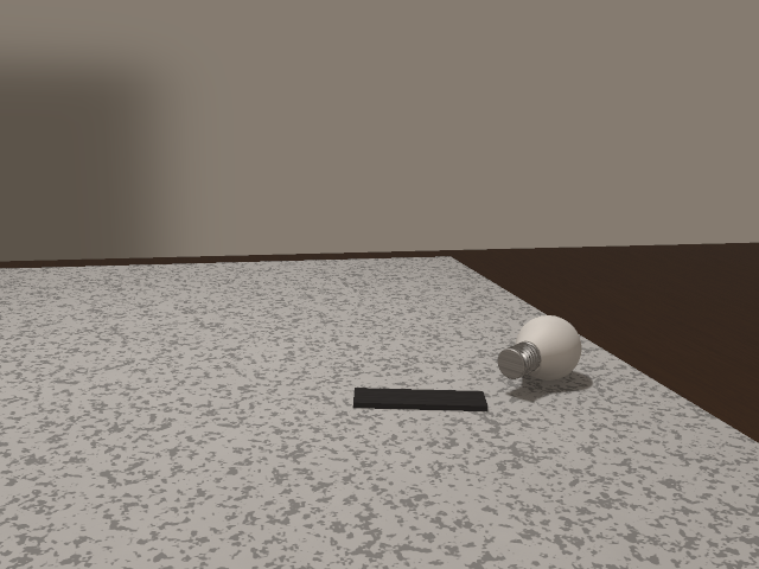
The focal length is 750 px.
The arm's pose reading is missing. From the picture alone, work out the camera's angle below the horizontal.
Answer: 14 degrees
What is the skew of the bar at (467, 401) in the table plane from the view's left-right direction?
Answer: 0 degrees
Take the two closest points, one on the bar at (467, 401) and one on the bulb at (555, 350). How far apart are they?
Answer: 21 mm
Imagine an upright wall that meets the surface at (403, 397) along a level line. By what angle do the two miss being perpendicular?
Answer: 1 degree
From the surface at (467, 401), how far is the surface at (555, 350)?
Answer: 88 mm
